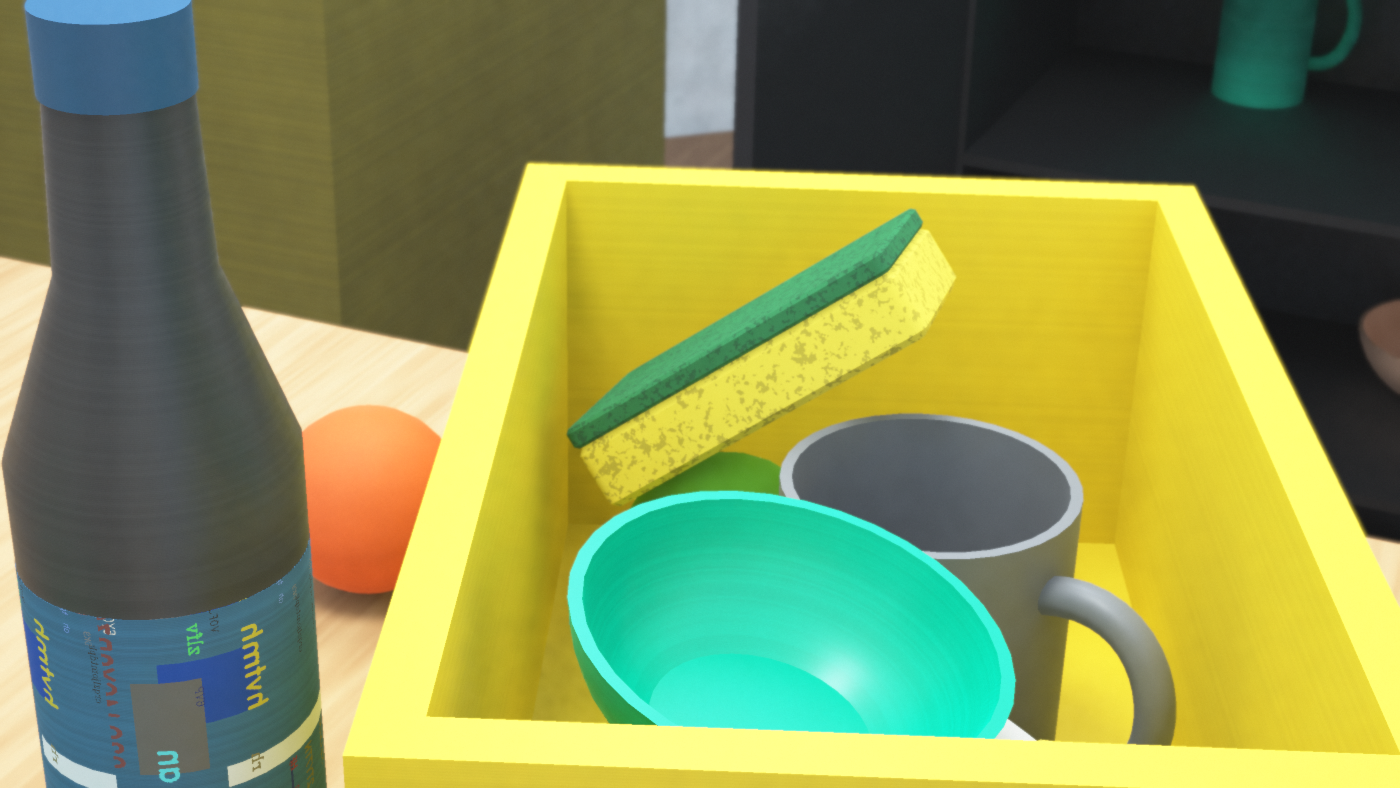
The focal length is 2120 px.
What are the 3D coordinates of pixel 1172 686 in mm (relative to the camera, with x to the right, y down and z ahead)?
(111, 69, 498)

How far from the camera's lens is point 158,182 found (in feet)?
1.30

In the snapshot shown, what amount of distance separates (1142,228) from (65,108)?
0.34 meters

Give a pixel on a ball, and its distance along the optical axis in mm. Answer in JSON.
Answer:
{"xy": [365, 493], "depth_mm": 611}

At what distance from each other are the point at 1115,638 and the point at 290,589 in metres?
0.19

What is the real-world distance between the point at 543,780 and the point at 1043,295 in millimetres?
313

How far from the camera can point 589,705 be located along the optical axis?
58.9cm

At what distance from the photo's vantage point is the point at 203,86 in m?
1.48

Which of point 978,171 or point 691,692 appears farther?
point 978,171

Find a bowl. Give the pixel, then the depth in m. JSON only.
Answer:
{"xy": [780, 624], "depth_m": 0.478}

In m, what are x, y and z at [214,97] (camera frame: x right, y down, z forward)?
(-0.339, -0.207, 1.481)

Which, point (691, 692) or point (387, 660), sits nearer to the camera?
point (387, 660)

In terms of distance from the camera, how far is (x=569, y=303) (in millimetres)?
646

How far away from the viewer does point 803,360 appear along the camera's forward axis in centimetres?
54.8

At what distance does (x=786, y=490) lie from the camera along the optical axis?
52.2cm

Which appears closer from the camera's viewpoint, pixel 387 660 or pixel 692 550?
pixel 387 660

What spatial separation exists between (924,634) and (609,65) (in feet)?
4.77

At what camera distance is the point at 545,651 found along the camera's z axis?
24.14 inches

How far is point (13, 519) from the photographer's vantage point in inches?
16.66
